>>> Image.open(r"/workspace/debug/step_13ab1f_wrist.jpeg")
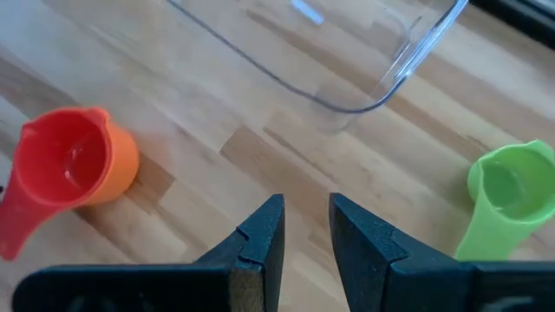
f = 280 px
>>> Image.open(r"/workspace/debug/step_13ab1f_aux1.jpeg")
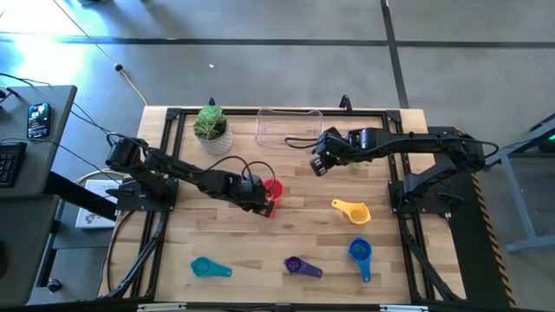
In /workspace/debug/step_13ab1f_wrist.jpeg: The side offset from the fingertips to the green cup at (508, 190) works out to 19.9 cm to the right.
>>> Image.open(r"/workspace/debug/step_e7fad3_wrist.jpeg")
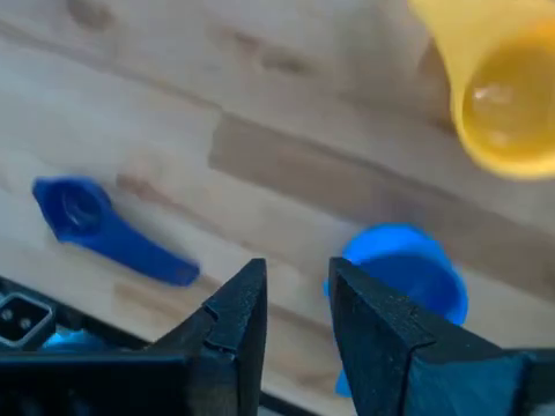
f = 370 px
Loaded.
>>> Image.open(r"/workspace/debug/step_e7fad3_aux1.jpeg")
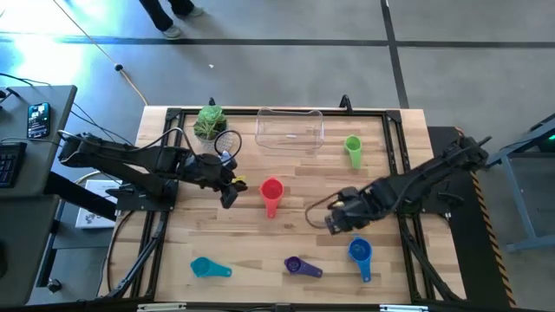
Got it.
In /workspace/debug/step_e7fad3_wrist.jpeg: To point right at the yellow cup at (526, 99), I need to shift 12.4 cm to the right and 4.2 cm up.
